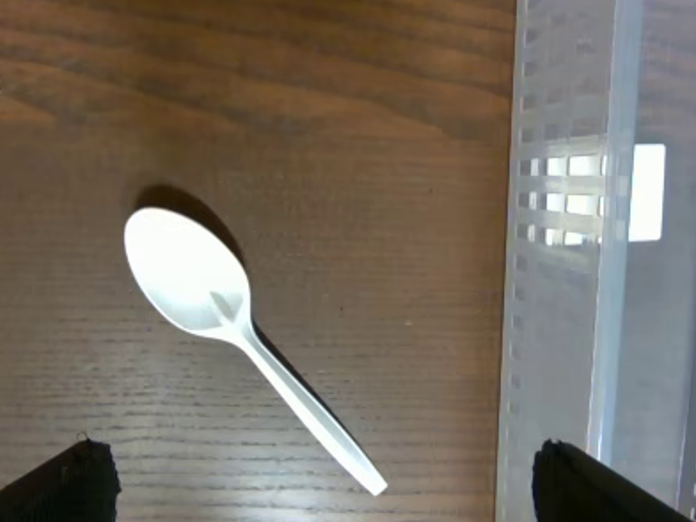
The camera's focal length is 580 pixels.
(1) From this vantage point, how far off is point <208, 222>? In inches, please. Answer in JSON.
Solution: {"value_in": 9.3}
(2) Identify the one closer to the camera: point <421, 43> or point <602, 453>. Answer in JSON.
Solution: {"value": "point <602, 453>"}
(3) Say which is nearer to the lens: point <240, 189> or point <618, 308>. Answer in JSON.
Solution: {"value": "point <618, 308>"}
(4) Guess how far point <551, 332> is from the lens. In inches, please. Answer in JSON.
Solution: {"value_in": 9.1}
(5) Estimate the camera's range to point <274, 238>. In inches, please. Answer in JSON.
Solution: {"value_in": 9.6}
